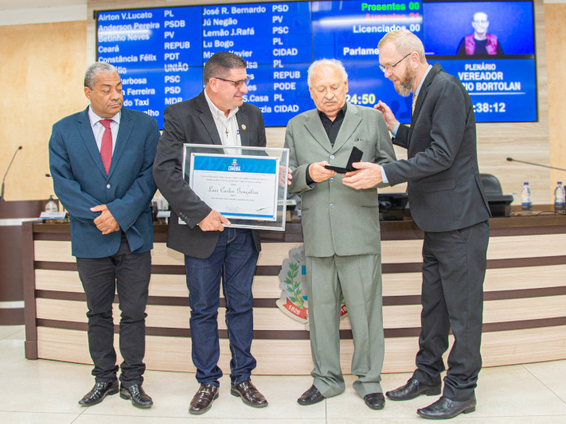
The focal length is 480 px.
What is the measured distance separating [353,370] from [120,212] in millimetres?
1422

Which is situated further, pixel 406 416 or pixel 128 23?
pixel 128 23

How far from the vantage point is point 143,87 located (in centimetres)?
470

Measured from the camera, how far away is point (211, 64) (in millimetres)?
2392

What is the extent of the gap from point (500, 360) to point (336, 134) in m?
1.74

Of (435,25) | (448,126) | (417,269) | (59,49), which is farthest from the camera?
(59,49)

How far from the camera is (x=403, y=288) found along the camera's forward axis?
9.41 ft

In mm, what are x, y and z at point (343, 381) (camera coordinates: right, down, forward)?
(318, 892, 2545)

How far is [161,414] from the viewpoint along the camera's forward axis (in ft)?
7.94

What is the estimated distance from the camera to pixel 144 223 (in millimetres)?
2543

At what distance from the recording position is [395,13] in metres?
4.55

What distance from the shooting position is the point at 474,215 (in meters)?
2.26

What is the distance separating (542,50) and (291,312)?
369 cm

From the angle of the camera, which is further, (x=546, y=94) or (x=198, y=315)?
(x=546, y=94)

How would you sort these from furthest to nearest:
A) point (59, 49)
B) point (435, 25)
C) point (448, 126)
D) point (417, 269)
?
point (59, 49) → point (435, 25) → point (417, 269) → point (448, 126)

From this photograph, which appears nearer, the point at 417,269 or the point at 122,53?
the point at 417,269

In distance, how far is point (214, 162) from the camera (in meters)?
2.38

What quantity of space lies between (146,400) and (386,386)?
1299 millimetres

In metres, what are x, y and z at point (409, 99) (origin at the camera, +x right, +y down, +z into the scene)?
(1.20, -1.07, 4.61)

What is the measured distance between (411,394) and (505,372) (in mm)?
741

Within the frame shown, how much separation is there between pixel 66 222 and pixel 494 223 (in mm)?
2728

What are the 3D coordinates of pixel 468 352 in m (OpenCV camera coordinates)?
(0.87, 0.66, 2.28)

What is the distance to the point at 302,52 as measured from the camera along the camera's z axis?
15.0ft
